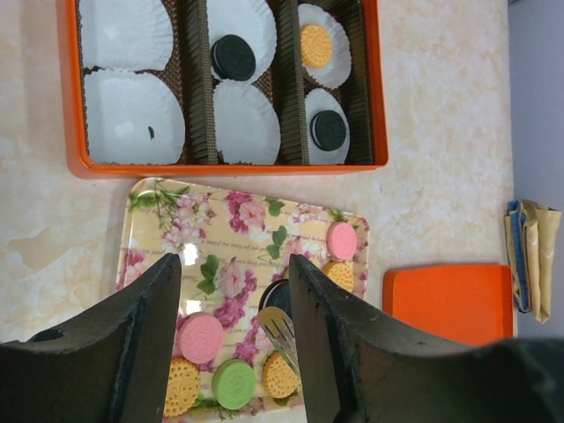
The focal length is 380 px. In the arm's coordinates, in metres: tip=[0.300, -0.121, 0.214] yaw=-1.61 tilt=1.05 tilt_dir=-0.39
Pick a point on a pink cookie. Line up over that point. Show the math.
Pink cookie: pixel (203, 332)
Going straight down, the gripper lands at: (110, 251)
Error right in the picture ≈ 0.084 m
Error up in the picture ≈ -0.073 m
Picture right, in the arm's axes = (cos(yaw), sin(yaw)) = (cos(-1.61), sin(-1.61)) = (-0.039, -0.999)
Picture up, in the arm's axes = (-sin(yaw), cos(yaw)) = (0.999, -0.039)
Move = error right × picture right + error up × picture up = 0.084 × (-0.039, -0.999) + (-0.073) × (0.999, -0.039) = (-0.076, -0.081) m
Target = tip + move = (0.300, -0.121) + (-0.076, -0.081) = (0.224, -0.202) m
Length of the move = √((-0.076)² + (-0.081)²) = 0.111 m
Already lined up (within 0.02 m)? 0.111 ≥ 0.02, so no
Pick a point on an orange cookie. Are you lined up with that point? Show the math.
Orange cookie: pixel (316, 44)
Going straight down, the gripper lands at: (110, 251)
Error right in the picture ≈ 0.213 m
Error up in the picture ≈ 0.233 m
Picture right, in the arm's axes = (cos(yaw), sin(yaw)) = (cos(-1.61), sin(-1.61)) = (-0.039, -0.999)
Picture up, in the arm's axes = (-sin(yaw), cos(yaw)) = (0.999, -0.039)
Move = error right × picture right + error up × picture up = 0.213 × (-0.039, -0.999) + 0.233 × (0.999, -0.039) = (0.224, -0.222) m
Target = tip + move = (0.300, -0.121) + (0.224, -0.222) = (0.524, -0.343) m
Length of the move = √(0.224² + (-0.222)²) = 0.315 m
Lined up (within 0.02 m)? 0.315 ≥ 0.02, so no
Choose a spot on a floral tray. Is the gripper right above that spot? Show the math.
Floral tray: pixel (233, 231)
Going straight down, the gripper lands at: (110, 251)
Error right in the picture ≈ 0.118 m
Error up in the picture ≈ 0.021 m
Picture right, in the arm's axes = (cos(yaw), sin(yaw)) = (cos(-1.61), sin(-1.61)) = (-0.039, -0.999)
Picture up, in the arm's axes = (-sin(yaw), cos(yaw)) = (0.999, -0.039)
Move = error right × picture right + error up × picture up = 0.118 × (-0.039, -0.999) + 0.021 × (0.999, -0.039) = (0.016, -0.119) m
Target = tip + move = (0.300, -0.121) + (0.016, -0.119) = (0.316, -0.240) m
Length of the move = √(0.016² + (-0.119)²) = 0.120 m
Lined up (within 0.02 m)? 0.120 ≥ 0.02, so no
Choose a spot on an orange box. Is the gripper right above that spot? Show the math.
Orange box: pixel (88, 169)
Going straight down, the gripper lands at: (110, 251)
Error right in the picture ≈ -0.029 m
Error up in the picture ≈ 0.059 m
Picture right, in the arm's axes = (cos(yaw), sin(yaw)) = (cos(-1.61), sin(-1.61)) = (-0.039, -0.999)
Picture up, in the arm's axes = (-sin(yaw), cos(yaw)) = (0.999, -0.039)
Move = error right × picture right + error up × picture up = -0.029 × (-0.039, -0.999) + 0.059 × (0.999, -0.039) = (0.060, 0.027) m
Target = tip + move = (0.300, -0.121) + (0.060, 0.027) = (0.360, -0.094) m
Length of the move = √(0.060² + 0.027²) = 0.066 m
Lined up (within 0.02 m)? 0.066 ≥ 0.02, so no
